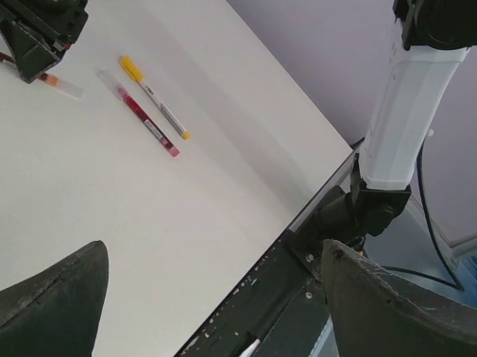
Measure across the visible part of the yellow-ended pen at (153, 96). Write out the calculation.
Physical span: about 14.2 cm
Endpoints: (122, 58), (188, 138)
Apparent span = sqrt((188 - 122)^2 + (138 - 58)^2) = 104 px
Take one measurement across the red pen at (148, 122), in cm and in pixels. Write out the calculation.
Physical span: about 14.8 cm
Endpoints: (101, 71), (178, 154)
Apparent span = sqrt((178 - 101)^2 + (154 - 71)^2) = 113 px
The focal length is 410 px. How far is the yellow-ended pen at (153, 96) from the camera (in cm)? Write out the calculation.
Distance = focal length * physical span / apparent span = 410 * 14.2 / 104 = 56.0 cm
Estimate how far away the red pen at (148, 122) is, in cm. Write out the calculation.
Distance = focal length * physical span / apparent span = 410 * 14.8 / 113 = 53.7 cm
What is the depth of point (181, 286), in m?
0.438
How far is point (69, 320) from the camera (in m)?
0.109
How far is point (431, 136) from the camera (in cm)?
76.9
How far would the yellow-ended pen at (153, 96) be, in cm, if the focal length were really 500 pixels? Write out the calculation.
Distance = focal length * physical span / apparent span = 500 * 14.2 / 104 = 68.3 cm
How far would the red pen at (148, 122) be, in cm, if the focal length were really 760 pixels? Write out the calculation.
Distance = focal length * physical span / apparent span = 760 * 14.8 / 113 = 99.5 cm
